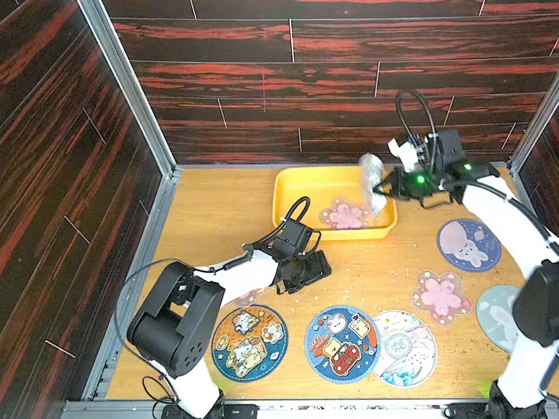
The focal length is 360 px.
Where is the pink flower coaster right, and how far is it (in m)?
(442, 296), 0.928 m
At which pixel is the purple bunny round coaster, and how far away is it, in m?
(461, 248), 1.007 m
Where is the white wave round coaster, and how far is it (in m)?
(408, 345), 0.852 m
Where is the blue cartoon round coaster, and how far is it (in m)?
(342, 344), 0.852 m
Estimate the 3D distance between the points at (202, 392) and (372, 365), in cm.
38.3
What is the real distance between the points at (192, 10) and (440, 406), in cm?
105.7
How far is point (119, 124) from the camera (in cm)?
97.9
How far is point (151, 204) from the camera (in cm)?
116.6
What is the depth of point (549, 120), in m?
1.077
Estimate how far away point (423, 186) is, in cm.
73.3
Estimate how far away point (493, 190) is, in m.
0.576
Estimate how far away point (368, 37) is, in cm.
89.4
